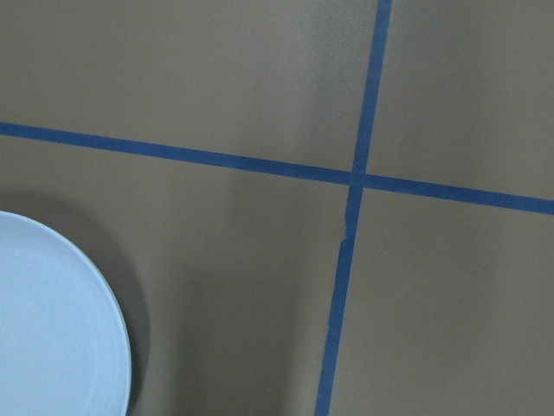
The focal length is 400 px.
Question: Work out how far the surface at [31, 172] is from the camera's viewpoint. Answer in centimeters. Number only.
Answer: 31.6

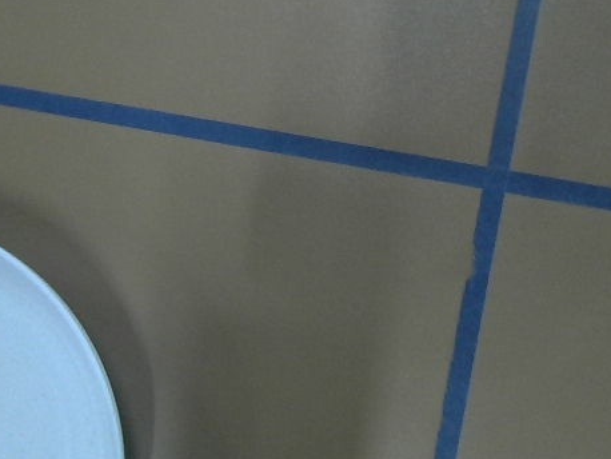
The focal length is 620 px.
Question: Work out how far the surface at [327, 127] is from the camera's viewpoint. Answer in centimeters. Number only.
Answer: 28.5

